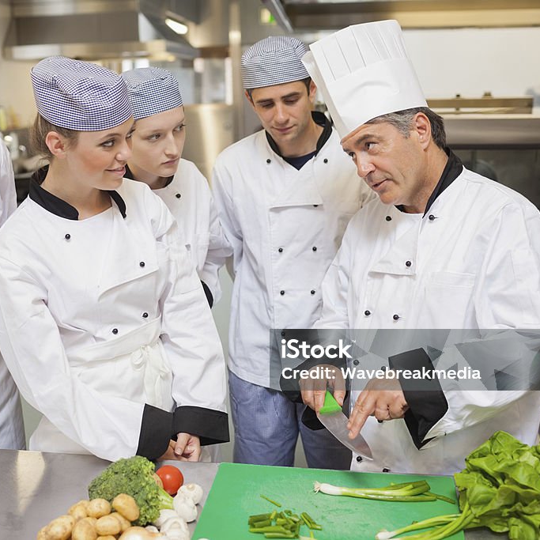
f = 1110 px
The z-distance from the camera to the broccoli floret is 7 ft.
Straight-line distance, the broccoli floret near (133, 485) to the white chef hat near (364, 73): 3 ft.
In camera coordinates, the blue trousers has a depth of 10 ft.
distance from the blue trousers near (277, 430) to the kitchen knife near (341, 427) is roughly 2 ft
In this image, the depth of point (486, 306) is roughly 7 ft.
